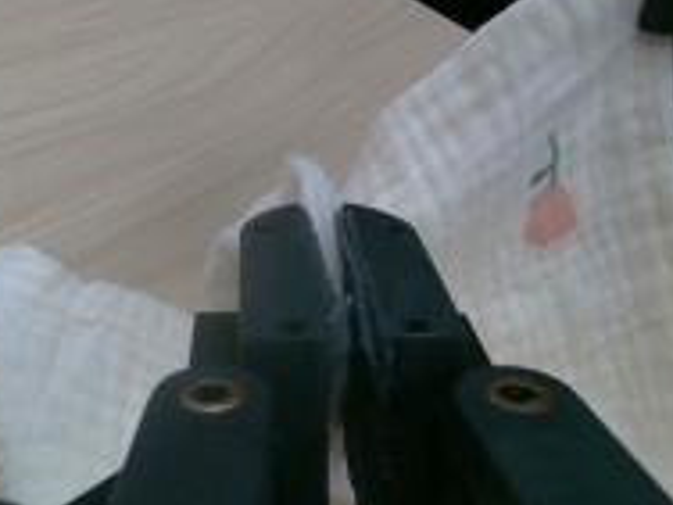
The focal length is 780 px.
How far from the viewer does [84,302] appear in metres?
0.244

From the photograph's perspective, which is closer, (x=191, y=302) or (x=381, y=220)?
(x=381, y=220)

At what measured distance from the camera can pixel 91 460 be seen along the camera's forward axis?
20.7 cm

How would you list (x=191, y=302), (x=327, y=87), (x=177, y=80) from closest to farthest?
(x=191, y=302) < (x=177, y=80) < (x=327, y=87)

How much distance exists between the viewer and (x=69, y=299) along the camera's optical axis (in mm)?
243

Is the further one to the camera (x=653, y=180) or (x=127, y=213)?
(x=127, y=213)

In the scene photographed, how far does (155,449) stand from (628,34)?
15.5 centimetres

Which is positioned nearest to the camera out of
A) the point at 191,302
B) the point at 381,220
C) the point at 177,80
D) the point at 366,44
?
the point at 381,220

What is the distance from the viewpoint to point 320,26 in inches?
19.67

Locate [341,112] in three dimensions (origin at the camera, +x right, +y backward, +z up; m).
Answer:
(0.002, -0.427, 0.077)

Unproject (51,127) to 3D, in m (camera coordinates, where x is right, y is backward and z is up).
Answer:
(-0.123, -0.322, 0.054)

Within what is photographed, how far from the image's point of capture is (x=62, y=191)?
29.5 cm

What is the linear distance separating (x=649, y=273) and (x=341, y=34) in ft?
1.194

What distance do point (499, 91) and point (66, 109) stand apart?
0.726ft

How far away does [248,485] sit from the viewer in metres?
0.061

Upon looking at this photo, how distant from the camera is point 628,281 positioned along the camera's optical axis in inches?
7.10

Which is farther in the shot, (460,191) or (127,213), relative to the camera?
(127,213)

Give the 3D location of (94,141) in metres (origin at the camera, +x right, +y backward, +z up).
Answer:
(-0.105, -0.325, 0.048)

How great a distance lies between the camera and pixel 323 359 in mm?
80

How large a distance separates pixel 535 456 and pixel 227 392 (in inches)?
1.08

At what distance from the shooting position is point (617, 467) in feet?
0.212
